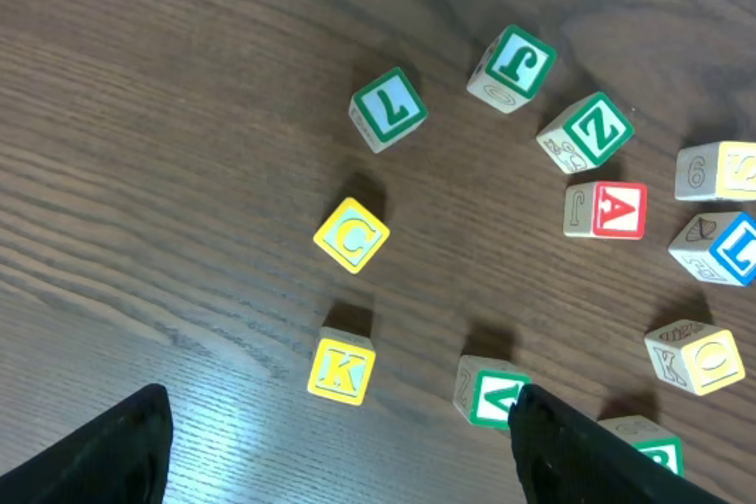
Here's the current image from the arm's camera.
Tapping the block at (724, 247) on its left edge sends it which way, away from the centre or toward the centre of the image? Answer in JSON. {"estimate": "away from the centre"}
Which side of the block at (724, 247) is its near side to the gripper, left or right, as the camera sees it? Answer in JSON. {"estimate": "left"}
